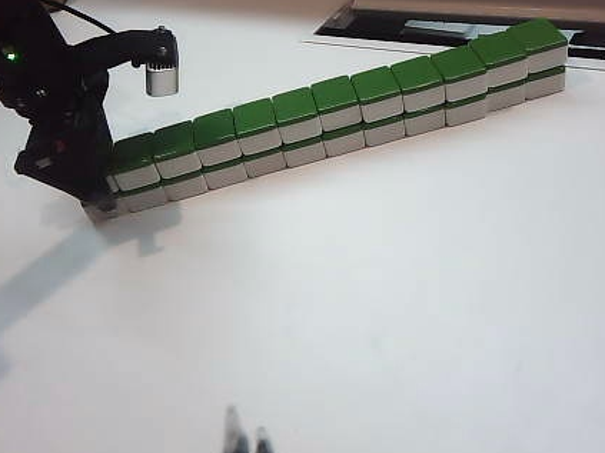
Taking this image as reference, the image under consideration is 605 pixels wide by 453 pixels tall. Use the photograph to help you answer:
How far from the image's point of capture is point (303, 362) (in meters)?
0.381

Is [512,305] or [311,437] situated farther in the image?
[512,305]

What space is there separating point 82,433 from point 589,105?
0.418 metres

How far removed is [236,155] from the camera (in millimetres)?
503

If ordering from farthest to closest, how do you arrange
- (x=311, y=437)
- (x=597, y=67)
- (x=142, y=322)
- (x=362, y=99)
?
1. (x=597, y=67)
2. (x=362, y=99)
3. (x=142, y=322)
4. (x=311, y=437)

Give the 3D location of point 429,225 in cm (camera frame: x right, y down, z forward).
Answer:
(8.6, -0.1, 43.7)

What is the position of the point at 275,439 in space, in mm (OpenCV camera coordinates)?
(-14, 112, 350)

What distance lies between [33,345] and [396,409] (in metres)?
0.247

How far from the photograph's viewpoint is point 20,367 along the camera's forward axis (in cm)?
42.8

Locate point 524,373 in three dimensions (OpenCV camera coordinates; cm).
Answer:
(11.6, 7.7, 34.4)

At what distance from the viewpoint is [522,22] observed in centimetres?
61.0

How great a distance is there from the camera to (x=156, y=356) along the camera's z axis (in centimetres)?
41.0

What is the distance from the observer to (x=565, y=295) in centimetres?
37.3

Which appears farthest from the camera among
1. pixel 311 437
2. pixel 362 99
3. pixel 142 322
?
pixel 362 99

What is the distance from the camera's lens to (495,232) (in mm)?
420

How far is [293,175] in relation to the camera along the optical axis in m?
0.513

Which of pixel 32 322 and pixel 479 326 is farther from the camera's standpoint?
pixel 32 322

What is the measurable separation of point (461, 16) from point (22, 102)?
424 mm

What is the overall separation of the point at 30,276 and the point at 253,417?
22.9 centimetres

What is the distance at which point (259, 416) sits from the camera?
1.189 feet

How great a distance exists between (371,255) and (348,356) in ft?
0.260

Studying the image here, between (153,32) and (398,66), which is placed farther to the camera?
(398,66)

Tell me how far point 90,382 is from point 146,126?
0.286 m
